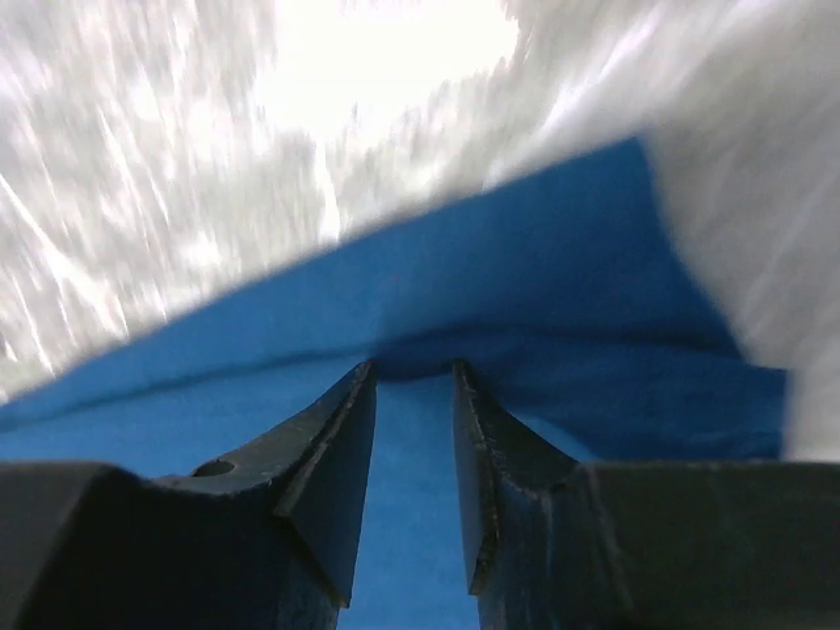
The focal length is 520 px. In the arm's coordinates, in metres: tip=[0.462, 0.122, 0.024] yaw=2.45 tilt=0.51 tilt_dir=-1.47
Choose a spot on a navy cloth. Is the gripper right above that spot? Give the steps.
Navy cloth: at (546, 278)
Spot straight below the gripper: (424, 359)
Offset right in the image: about 0.033 m
Offset up in the image: about 0.032 m
Image right, in the arm's axes = (cos(yaw), sin(yaw)) = (cos(2.45), sin(2.45)) = (-0.770, 0.638)
Image up, in the arm's axes = (-sin(yaw), cos(yaw)) = (-0.638, -0.770)
Move = offset right * image right + offset up * image up = 0.033 * (-0.770, 0.638) + 0.032 * (-0.638, -0.770) = (-0.046, -0.004) m
Target = tip + move = (0.462, 0.122) + (-0.046, -0.004) = (0.416, 0.118) m
Distance to move = sqrt((-0.046)^2 + (-0.004)^2) = 0.046 m
Lined up (within 0.02 m)? 0.046 >= 0.02, so no
